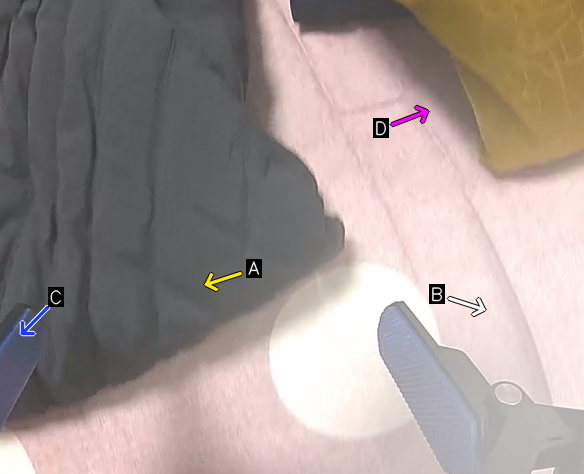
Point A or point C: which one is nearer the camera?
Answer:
Closer: point C
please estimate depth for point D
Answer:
16.8 centimeters from the camera.
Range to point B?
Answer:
Somewhere near 15.1 centimeters.
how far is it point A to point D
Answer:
roughly 11.4 centimeters
